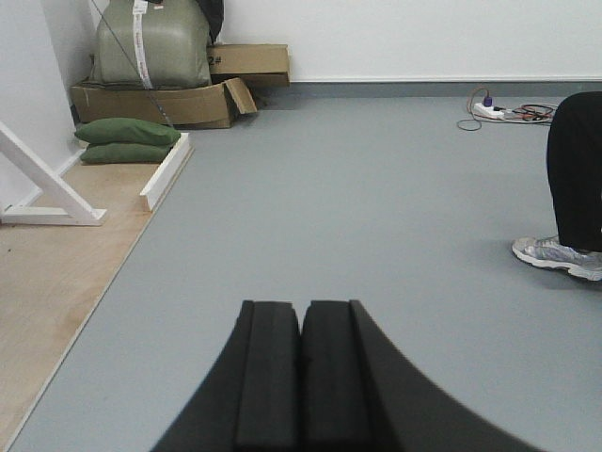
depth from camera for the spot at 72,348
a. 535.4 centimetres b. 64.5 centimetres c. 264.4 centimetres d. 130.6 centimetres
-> d.
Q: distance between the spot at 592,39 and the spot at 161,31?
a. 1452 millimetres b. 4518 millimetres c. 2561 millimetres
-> c.
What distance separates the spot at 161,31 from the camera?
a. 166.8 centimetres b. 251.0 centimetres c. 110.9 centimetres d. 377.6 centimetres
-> b.
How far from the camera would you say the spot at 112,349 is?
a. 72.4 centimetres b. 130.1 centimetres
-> b.
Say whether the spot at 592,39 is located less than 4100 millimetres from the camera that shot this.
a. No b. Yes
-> b.
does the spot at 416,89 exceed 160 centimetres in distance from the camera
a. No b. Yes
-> b.
